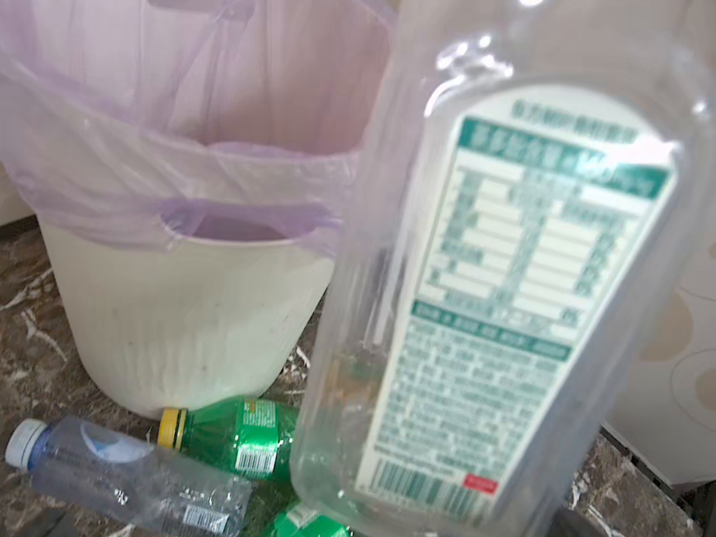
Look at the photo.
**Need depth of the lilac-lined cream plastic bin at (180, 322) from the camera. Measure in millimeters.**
291 millimeters

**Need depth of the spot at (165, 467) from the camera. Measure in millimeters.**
341 millimeters

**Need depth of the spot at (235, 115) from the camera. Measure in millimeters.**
448 millimeters

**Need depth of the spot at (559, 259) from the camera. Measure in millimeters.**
72 millimeters

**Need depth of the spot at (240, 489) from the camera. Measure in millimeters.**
356 millimeters

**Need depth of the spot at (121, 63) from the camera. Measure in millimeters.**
371 millimeters

